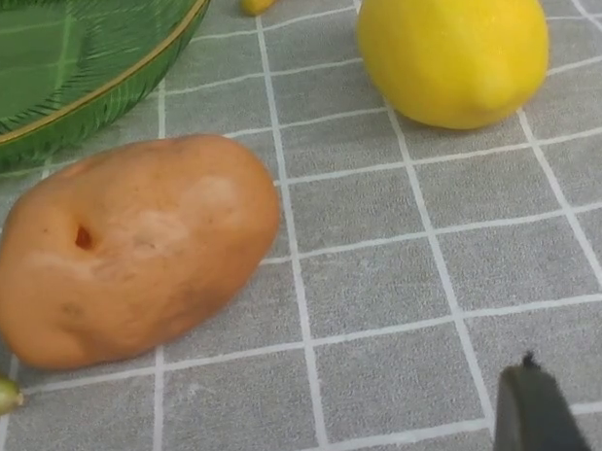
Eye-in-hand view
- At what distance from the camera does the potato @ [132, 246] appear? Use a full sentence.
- The potato @ [132, 246] lies at roughly 246 mm from the camera.
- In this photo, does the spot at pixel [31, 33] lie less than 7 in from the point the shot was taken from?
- No.
